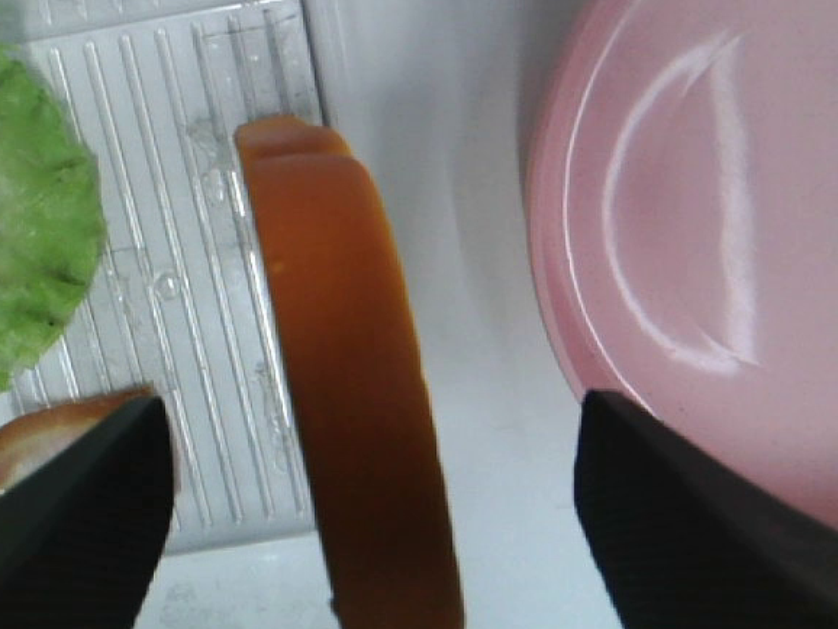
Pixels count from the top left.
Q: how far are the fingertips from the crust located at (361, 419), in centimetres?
2.9 cm
